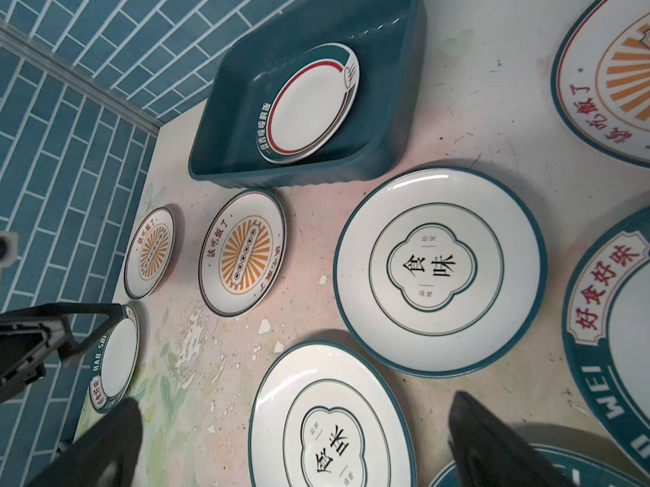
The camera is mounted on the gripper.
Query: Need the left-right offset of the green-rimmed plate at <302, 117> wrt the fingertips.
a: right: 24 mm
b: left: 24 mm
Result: a
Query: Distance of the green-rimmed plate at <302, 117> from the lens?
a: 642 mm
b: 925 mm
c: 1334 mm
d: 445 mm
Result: d
